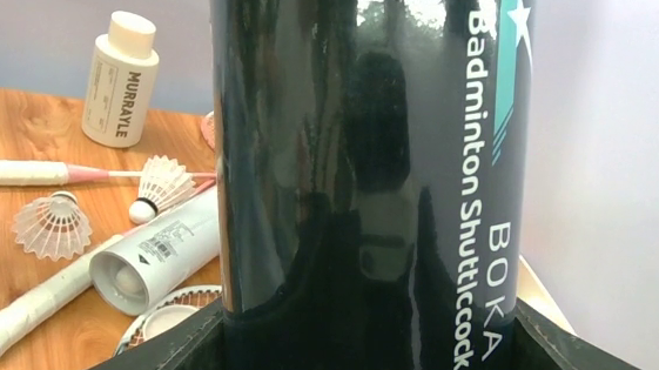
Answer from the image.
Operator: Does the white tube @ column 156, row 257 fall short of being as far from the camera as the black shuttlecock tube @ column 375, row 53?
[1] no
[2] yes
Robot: [1] no
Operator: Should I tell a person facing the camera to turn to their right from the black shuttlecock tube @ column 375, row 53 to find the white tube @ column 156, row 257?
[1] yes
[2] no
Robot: [1] yes
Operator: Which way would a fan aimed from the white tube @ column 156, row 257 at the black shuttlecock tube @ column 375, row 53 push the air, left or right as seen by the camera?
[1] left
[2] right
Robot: [2] right
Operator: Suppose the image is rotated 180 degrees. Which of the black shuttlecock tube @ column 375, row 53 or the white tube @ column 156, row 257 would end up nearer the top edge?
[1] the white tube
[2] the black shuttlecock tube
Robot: [1] the white tube
